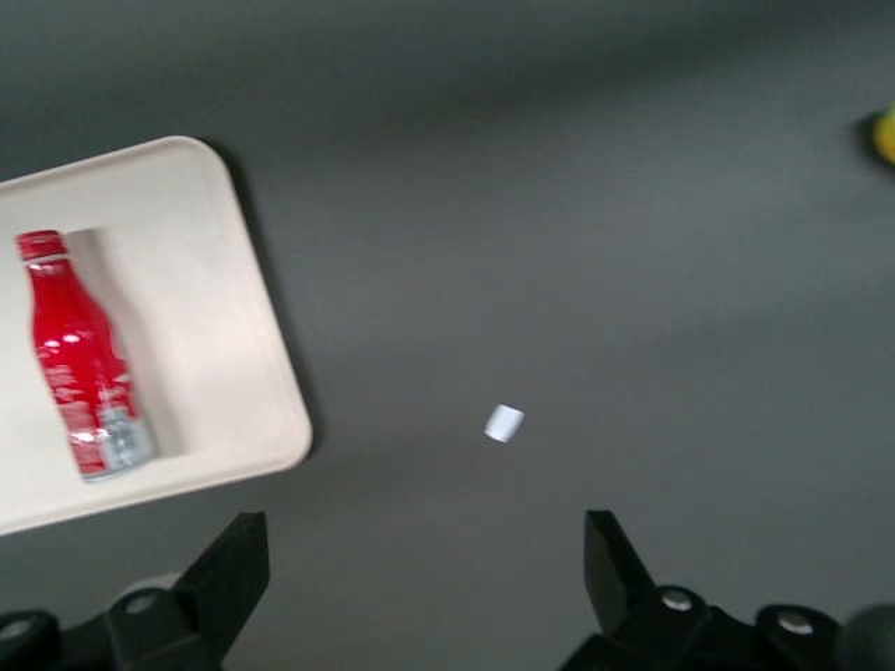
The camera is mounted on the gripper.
the bottle maximum length:
18.6 cm
